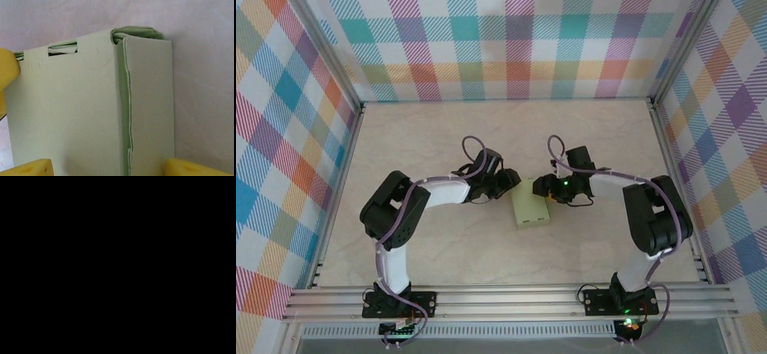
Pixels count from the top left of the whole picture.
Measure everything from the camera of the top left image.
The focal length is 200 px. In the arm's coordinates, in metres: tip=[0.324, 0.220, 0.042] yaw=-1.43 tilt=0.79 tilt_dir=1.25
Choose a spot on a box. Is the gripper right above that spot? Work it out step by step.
Box: at (71, 123)
Spot straight below the gripper: (107, 168)
Offset right in the picture ≈ -0.009 m
Offset up in the picture ≈ 0.023 m
Picture right, in the arm's axes = (cos(yaw), sin(yaw)) = (cos(-1.43), sin(-1.43)) = (0.140, -0.990)
Picture up, in the arm's axes = (-sin(yaw), cos(yaw)) = (0.990, 0.140)
Move = offset right · picture right + offset up · picture up = -0.009 · (0.140, -0.990) + 0.023 · (0.990, 0.140) = (0.022, 0.012) m
New position = tip + move = (0.324, 0.220) + (0.022, 0.012) = (0.346, 0.232) m
Distance to move = √(0.022² + 0.012²) = 0.025 m
Lined up (within 0.02 m)? 0.025 ≥ 0.02, so no
